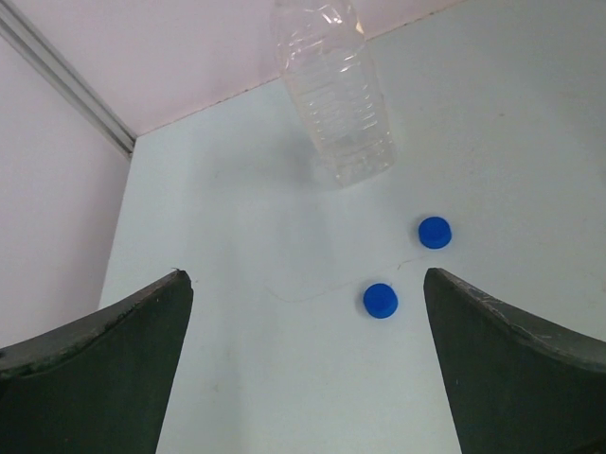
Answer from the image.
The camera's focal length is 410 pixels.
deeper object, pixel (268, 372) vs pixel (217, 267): pixel (217, 267)
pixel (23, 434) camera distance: 6.6 cm
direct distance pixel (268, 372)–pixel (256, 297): 8.2 cm
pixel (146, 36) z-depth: 60.8 cm
